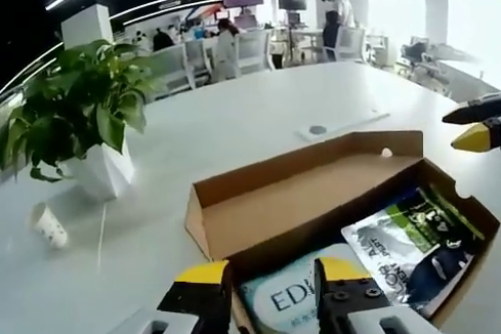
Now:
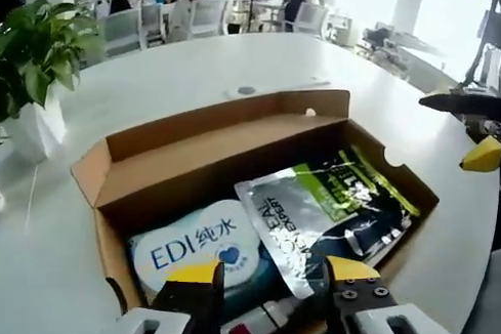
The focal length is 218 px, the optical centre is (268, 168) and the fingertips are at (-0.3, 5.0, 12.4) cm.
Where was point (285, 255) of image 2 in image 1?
[391, 286]
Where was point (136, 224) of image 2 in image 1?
[247, 270]
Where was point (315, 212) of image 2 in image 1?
[409, 247]
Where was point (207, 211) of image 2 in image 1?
[320, 255]
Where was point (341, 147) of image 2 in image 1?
[418, 184]
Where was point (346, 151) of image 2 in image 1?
[425, 188]
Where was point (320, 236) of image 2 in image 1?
[415, 267]
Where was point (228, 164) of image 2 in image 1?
[336, 211]
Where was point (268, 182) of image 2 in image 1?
[369, 225]
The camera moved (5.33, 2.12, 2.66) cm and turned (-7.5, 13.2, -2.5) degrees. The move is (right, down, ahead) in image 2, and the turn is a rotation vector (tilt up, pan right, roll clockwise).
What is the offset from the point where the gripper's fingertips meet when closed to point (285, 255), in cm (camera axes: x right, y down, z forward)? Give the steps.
Same point in image 1: (391, 286)
Lens distortion: too large to triangulate
Depth by eye ~ 15.9 cm
Right of the camera ~ 1.3 cm
Down from the camera ~ 6.7 cm
From the fingertips = (right, down, depth) - fingertips = (1.3, 6.7, 15.9) - (-0.3, 5.0, 12.4) = (1.6, 1.7, 3.5) cm
Between the fingers? no
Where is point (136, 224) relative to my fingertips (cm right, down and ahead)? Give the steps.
Same point in image 1: (247, 270)
Lens distortion: too large to triangulate
Depth by eye ~ 16.3 cm
Right of the camera ~ -11.7 cm
Down from the camera ~ 5.1 cm
From the fingertips = (right, down, depth) - fingertips = (-11.7, 5.1, 16.3) - (-0.3, 5.0, 12.4) = (-11.4, 0.1, 3.9) cm
Between the fingers? no
